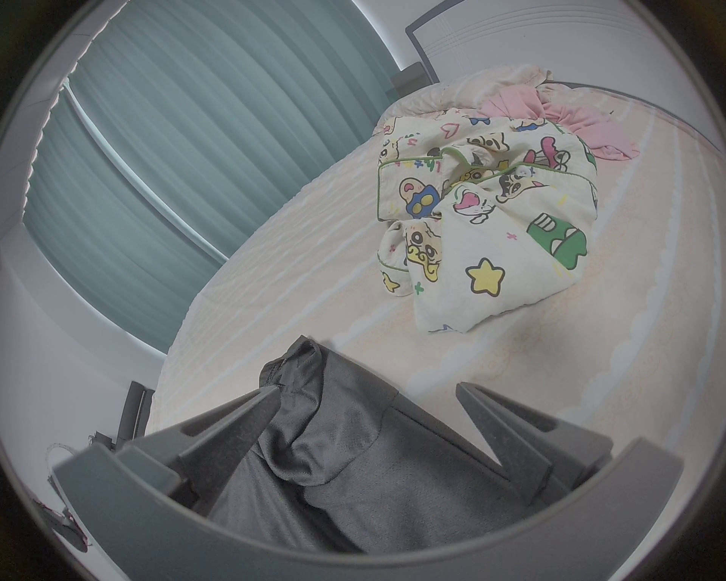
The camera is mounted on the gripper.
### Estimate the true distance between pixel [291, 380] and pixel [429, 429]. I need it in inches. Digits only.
6

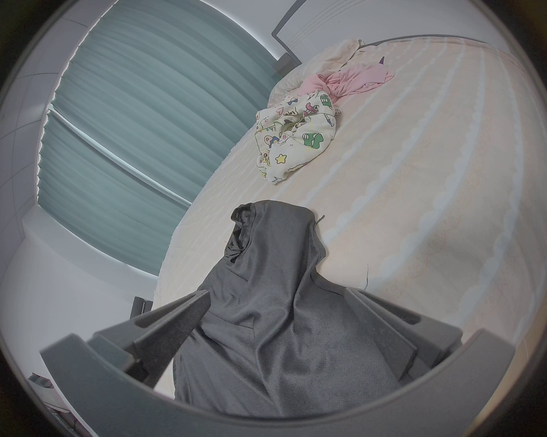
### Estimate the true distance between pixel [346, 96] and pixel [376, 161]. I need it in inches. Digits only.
12

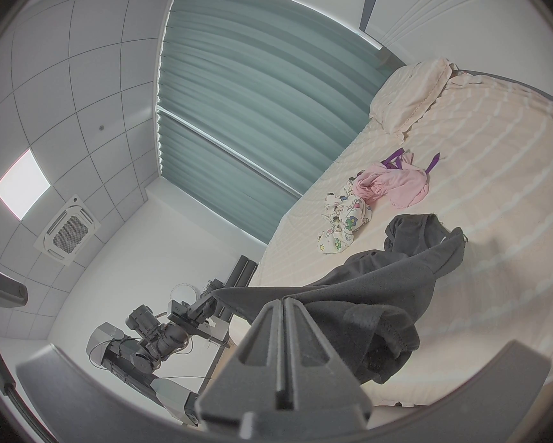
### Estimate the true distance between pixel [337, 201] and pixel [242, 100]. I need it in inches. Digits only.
65

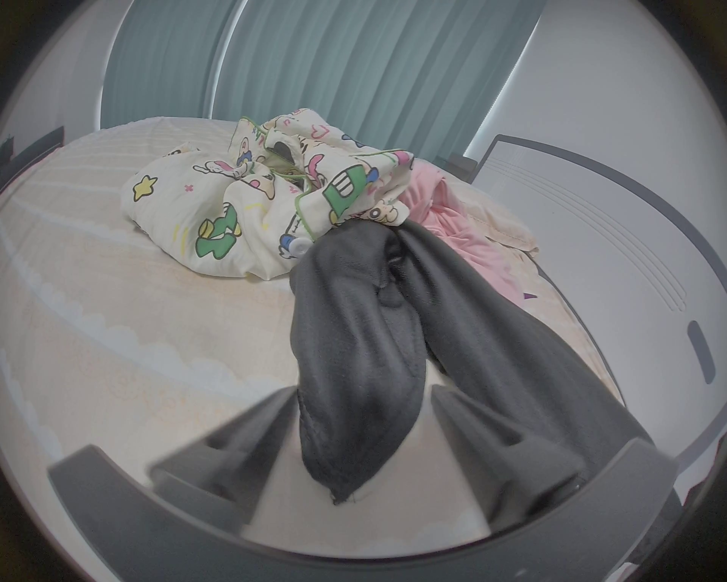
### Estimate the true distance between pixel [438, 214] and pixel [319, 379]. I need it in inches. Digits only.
9

